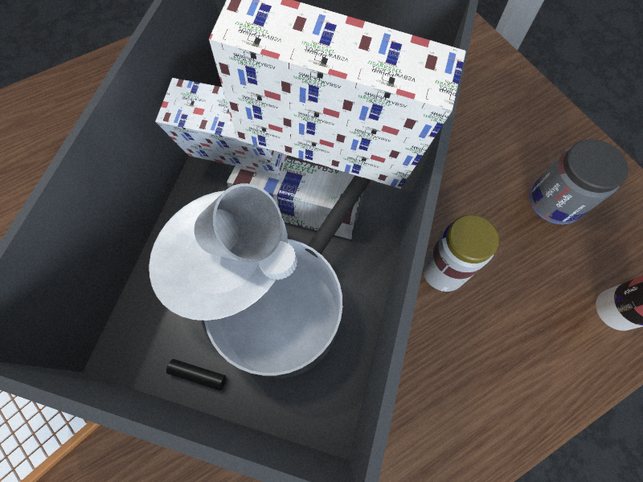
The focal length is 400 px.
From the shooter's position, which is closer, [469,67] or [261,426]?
[261,426]

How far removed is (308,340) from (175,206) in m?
0.304

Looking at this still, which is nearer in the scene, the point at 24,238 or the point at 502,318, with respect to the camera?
the point at 24,238

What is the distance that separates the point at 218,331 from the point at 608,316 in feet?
1.750

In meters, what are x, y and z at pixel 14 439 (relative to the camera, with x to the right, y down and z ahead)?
(-0.391, 0.253, 0.506)

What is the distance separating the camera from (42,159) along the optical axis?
0.686 m

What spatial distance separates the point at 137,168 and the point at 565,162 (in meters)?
0.589

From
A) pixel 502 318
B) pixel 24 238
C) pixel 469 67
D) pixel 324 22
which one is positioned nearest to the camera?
pixel 324 22

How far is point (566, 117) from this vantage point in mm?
698

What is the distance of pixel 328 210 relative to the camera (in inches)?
21.95

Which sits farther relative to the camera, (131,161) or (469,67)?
(469,67)

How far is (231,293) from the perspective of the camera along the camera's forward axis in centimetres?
47.5

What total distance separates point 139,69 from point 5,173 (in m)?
0.368

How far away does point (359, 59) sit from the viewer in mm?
328

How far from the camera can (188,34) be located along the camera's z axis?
1.928 ft

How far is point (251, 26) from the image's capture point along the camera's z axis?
33.0 centimetres

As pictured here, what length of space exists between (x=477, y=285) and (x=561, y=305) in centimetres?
11.9

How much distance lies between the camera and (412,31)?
1.918 ft

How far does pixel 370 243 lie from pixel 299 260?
0.119 m

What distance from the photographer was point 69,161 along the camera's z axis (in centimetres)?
43.2

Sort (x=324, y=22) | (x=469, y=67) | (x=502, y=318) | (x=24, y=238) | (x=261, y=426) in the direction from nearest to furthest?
1. (x=324, y=22)
2. (x=24, y=238)
3. (x=261, y=426)
4. (x=502, y=318)
5. (x=469, y=67)

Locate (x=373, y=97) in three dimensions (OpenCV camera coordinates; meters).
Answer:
(0.044, -0.121, 0.334)

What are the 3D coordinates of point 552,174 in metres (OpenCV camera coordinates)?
(0.330, -0.095, 0.567)
